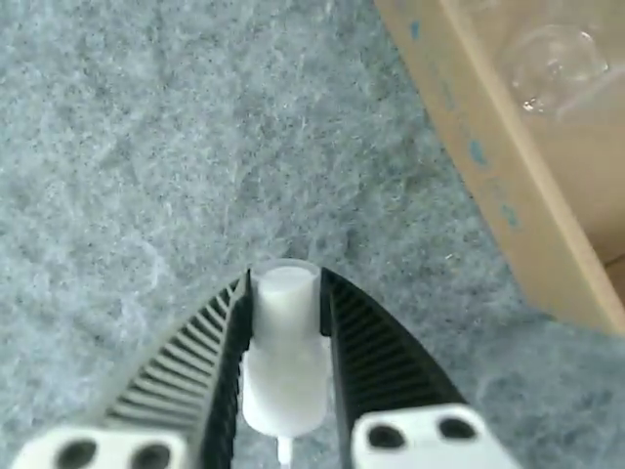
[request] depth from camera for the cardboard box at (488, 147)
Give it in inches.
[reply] roughly 5.0in
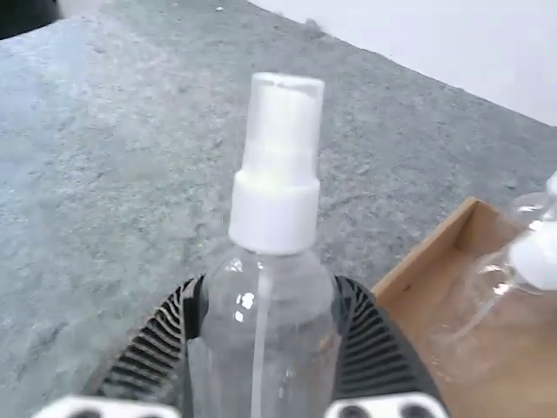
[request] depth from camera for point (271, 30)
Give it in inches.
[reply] roughly 25.0in
